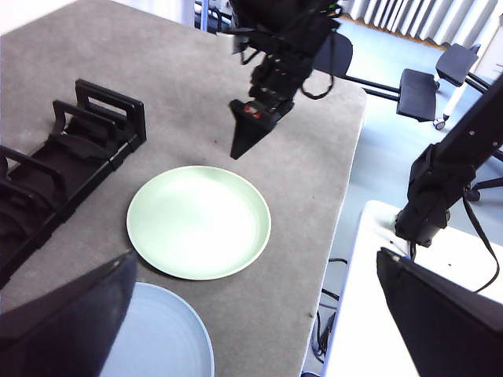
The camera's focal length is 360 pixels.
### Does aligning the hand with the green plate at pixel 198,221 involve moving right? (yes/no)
No

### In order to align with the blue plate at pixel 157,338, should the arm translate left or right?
Relative to the end effector, the blue plate at pixel 157,338 falls on the left.

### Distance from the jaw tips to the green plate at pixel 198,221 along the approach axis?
Measured along the approach axis, the fingertips are short of the green plate at pixel 198,221 by 14.2 inches.

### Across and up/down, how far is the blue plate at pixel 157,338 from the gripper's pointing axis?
The alignment correction needed for the blue plate at pixel 157,338 in the end effector's frame is 4.5 inches to the left and 9.1 inches down.

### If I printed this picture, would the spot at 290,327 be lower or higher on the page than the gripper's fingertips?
The spot at 290,327 is lower in the picture.

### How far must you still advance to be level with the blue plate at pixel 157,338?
Projected onto the approach axis, the distance from the fingertips to the blue plate at pixel 157,338 comes to 8.1 inches.

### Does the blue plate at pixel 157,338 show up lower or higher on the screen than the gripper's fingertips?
The blue plate at pixel 157,338 is lower in the photo.

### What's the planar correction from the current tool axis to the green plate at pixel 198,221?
The in-plane displacement from the gripper axis to the green plate at pixel 198,221 amounts to 3.4 inches to the left and 6.2 inches down.

